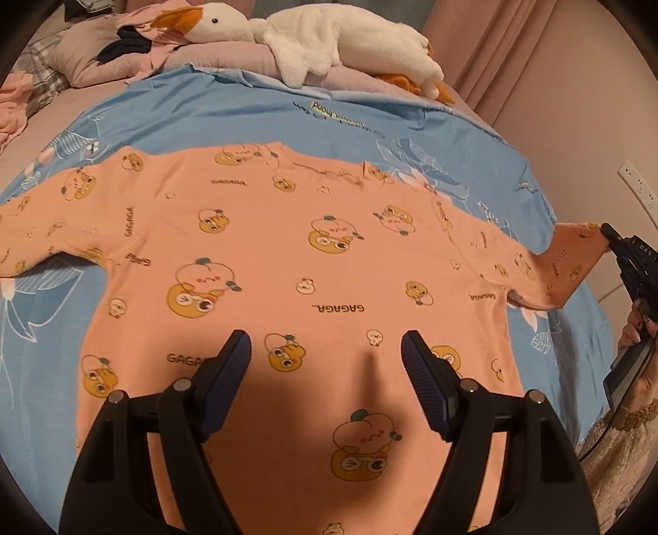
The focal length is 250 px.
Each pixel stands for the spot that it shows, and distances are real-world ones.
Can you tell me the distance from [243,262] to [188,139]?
19.1 centimetres

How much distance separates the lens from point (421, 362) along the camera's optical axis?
0.092m

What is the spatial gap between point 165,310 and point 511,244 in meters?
0.433

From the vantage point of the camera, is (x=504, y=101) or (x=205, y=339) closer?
(x=205, y=339)

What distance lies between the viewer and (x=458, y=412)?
0.065 m

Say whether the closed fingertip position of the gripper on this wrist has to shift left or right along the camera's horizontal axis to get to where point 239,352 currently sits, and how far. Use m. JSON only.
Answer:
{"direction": "left", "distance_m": 0.038}

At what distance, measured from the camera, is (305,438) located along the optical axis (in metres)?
0.113

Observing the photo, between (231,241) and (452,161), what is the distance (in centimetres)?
47.5

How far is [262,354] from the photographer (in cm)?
13.5

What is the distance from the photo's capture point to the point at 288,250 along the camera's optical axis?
185 mm

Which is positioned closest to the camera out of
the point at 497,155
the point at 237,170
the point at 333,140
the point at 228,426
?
the point at 228,426

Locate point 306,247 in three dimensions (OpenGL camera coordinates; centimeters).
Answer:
(-1.8, 1.7, -19.2)

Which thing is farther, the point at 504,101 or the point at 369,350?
the point at 504,101

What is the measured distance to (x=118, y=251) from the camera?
0.427 ft

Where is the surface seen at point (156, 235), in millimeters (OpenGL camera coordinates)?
(-128, 25, -153)

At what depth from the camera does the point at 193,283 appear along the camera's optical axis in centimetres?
14.5

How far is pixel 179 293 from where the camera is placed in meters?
0.138

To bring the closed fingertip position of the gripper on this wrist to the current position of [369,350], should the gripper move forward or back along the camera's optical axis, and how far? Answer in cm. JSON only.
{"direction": "forward", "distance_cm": 2.6}

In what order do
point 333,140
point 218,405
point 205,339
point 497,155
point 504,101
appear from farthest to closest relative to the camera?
point 504,101
point 497,155
point 333,140
point 205,339
point 218,405

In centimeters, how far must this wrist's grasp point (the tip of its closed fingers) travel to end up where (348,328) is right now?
3.4

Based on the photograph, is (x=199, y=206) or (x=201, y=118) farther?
(x=201, y=118)

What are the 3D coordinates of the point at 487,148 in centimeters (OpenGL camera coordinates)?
(42.6, 32.5, -52.7)

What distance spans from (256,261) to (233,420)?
0.344ft

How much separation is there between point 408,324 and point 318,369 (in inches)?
3.08

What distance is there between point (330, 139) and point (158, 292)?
296 millimetres

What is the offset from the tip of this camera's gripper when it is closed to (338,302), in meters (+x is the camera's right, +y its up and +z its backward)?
(0.006, 0.012, -0.041)

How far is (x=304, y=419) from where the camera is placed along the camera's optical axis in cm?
12.0
